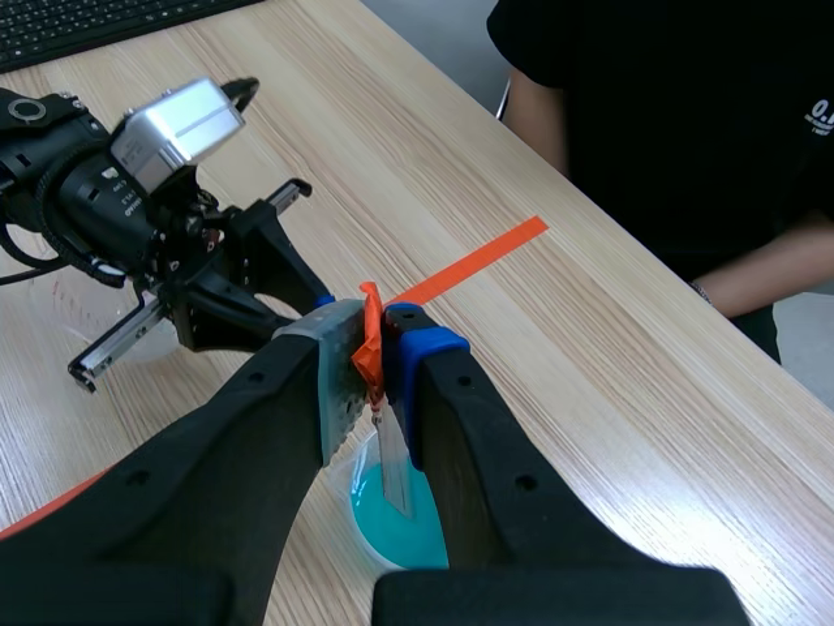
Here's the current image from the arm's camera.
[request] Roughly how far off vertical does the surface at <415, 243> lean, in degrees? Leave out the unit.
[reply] 90
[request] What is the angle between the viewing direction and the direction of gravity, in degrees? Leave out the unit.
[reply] 29
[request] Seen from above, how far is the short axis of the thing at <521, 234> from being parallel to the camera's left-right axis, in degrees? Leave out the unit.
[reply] 50
